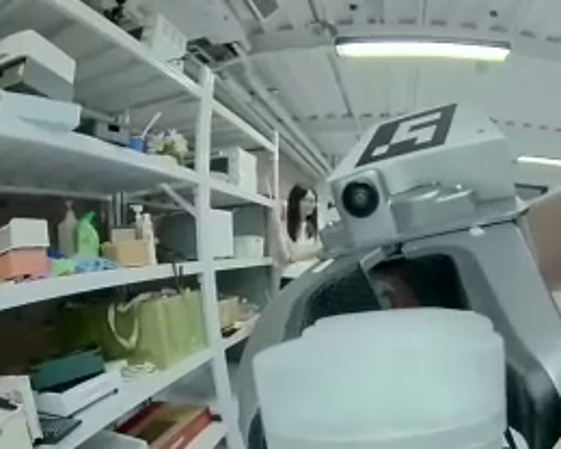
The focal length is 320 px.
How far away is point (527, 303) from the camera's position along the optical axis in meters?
0.066

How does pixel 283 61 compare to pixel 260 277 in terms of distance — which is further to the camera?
pixel 283 61

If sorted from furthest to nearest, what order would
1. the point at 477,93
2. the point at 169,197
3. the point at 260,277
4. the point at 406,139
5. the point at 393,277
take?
the point at 477,93 → the point at 260,277 → the point at 169,197 → the point at 406,139 → the point at 393,277

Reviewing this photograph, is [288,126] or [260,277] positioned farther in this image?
[288,126]

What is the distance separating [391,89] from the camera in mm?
3745

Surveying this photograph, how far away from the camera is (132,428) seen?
145.8cm

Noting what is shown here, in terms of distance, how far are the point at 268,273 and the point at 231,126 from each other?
106.7cm

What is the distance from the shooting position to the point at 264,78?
3.772m

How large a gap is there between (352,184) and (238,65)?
2.928 m

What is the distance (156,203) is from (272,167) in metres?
0.916

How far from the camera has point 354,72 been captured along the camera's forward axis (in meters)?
3.494

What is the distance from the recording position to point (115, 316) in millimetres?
1390

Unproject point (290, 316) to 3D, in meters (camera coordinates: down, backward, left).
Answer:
(0.034, -0.122, -0.003)

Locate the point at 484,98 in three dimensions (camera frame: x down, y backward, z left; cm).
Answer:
(-164.1, -343.4, -217.0)

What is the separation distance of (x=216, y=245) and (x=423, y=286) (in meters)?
1.795

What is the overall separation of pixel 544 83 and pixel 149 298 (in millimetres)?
3817

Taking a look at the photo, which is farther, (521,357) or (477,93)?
(477,93)

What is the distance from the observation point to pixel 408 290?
0.138 m

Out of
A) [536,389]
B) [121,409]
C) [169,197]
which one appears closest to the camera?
[536,389]

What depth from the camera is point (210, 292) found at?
1704 mm

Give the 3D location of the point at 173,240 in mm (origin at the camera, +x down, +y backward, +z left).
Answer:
(72, -1955, 592)

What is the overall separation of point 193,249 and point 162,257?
304 mm

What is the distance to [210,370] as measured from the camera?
2249mm
